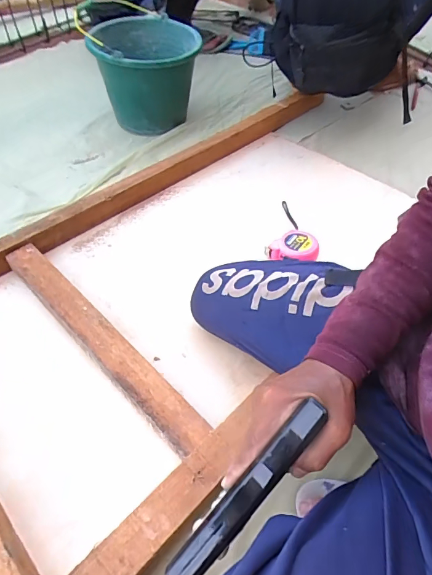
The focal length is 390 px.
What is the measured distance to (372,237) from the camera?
1012 millimetres

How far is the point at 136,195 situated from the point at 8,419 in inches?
21.11

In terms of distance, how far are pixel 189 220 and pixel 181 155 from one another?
0.167 metres

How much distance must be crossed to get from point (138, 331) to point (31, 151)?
2.139 feet

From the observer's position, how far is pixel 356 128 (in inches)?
45.55

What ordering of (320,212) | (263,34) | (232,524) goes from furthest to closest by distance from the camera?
(263,34), (320,212), (232,524)

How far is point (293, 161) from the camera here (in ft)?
3.459

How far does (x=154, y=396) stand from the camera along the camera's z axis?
56.5 centimetres

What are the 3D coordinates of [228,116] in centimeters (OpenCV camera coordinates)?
(3.9, -52.4, 117.8)

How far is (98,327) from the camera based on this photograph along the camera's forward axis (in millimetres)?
640

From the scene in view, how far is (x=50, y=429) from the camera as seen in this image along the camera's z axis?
1.922 ft

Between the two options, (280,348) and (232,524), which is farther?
(280,348)

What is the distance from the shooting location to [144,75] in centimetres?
95.2

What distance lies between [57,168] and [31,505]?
2.644 feet

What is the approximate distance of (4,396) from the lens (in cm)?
60.3

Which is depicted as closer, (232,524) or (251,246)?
(232,524)

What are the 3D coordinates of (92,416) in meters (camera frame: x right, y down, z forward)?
(-0.197, 0.205, 0.613)

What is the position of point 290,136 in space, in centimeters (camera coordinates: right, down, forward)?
(21.6, -44.2, 112.4)

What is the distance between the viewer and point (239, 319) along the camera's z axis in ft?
1.822

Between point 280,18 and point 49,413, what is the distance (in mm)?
1120

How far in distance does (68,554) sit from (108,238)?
22.29 inches

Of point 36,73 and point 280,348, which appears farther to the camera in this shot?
point 36,73

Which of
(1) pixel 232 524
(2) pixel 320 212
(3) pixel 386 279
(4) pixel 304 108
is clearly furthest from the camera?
(4) pixel 304 108
